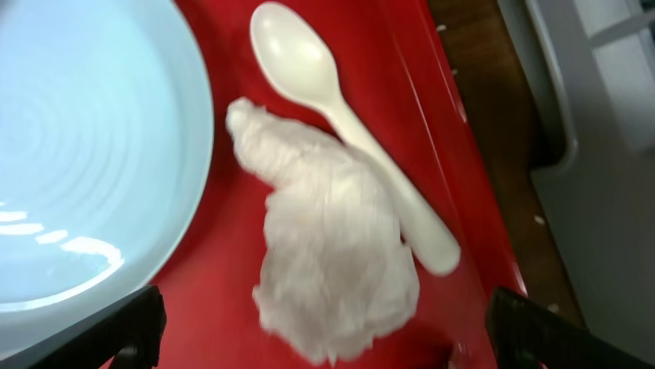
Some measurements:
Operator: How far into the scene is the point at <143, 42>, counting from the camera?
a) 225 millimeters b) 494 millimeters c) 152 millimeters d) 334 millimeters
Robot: c
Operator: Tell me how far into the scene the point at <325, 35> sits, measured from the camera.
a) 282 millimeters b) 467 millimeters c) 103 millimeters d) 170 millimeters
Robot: d
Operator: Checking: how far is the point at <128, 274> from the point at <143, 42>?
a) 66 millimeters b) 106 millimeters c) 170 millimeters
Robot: b
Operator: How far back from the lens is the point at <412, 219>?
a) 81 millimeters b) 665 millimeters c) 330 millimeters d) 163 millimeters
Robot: d
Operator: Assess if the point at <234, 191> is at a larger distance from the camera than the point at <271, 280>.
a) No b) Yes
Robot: b
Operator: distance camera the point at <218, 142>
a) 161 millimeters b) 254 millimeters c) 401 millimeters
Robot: a
